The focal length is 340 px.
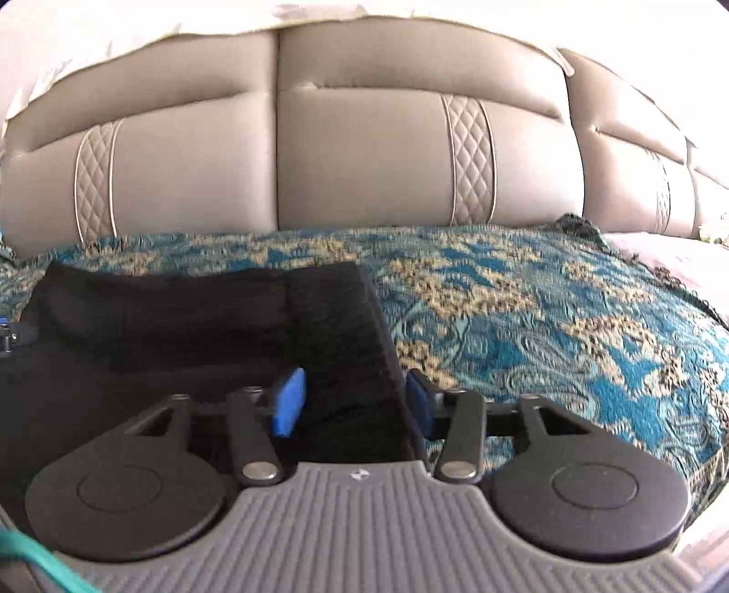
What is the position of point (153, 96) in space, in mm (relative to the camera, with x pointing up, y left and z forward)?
(348, 372, 452)

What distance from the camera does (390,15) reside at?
1.557ft

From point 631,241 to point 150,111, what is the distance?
3.229ft

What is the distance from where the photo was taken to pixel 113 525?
3.3 cm

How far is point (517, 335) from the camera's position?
9.22 inches

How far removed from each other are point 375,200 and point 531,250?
0.254m

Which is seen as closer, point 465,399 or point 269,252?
point 465,399

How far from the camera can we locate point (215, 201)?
1.609 ft

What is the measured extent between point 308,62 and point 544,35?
57.6cm

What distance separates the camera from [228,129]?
47.7 cm

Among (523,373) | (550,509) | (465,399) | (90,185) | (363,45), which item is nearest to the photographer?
(550,509)

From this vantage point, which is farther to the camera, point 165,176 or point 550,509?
point 165,176

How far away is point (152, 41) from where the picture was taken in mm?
408

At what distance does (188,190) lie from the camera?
47.4 cm

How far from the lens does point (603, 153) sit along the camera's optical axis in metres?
0.584

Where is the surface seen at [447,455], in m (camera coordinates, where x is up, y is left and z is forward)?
(-0.033, -0.018, 0.062)

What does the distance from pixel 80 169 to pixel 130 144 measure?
113 mm

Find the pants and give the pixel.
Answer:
[205,319]
